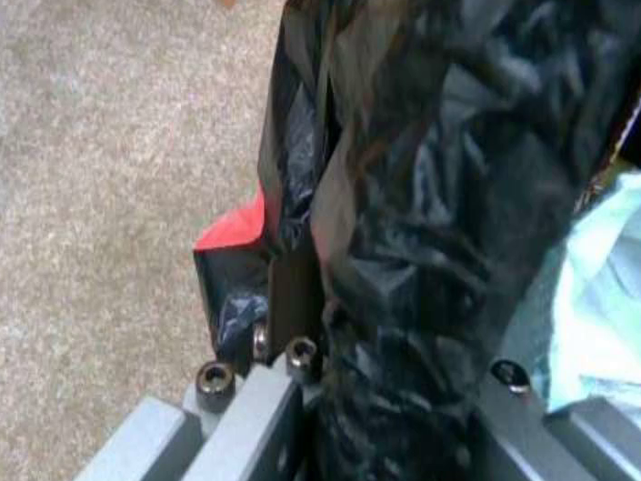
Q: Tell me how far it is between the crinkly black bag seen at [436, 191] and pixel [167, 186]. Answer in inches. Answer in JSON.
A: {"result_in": 14.9}
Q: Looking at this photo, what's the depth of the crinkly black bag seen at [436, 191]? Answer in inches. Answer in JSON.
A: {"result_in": 2.4}
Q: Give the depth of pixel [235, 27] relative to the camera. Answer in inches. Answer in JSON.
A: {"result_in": 19.3}
